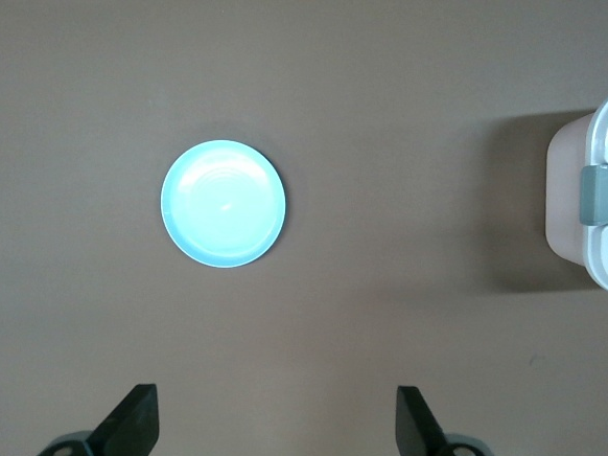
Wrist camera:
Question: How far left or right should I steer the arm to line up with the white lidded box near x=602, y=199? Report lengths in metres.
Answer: 0.330 metres right

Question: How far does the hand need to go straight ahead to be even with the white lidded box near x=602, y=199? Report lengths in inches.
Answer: ~10.8 inches

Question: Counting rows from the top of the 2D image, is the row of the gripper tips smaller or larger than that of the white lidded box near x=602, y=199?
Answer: larger

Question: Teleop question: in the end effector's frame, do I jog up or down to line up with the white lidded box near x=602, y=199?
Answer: up

